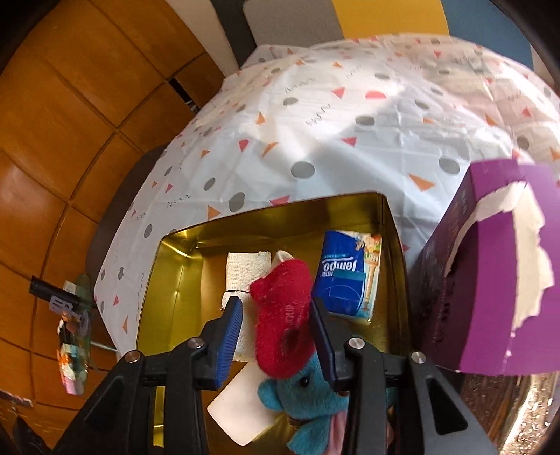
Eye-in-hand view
(1) Distance from the folded white cloth at pixel 245,277 to the red plush toy at pixel 282,319?
Solution: 7.9 cm
(2) Distance from the blue tissue pack at pixel 345,277 to the gold tin at pixel 390,225?
Solution: 5.6 cm
(3) Distance from point 163,98 to the blue plush animal at pixel 305,392?
Solution: 124.9 cm
(4) Distance from point 377,328 to point 202,111?
Solution: 80.3 cm
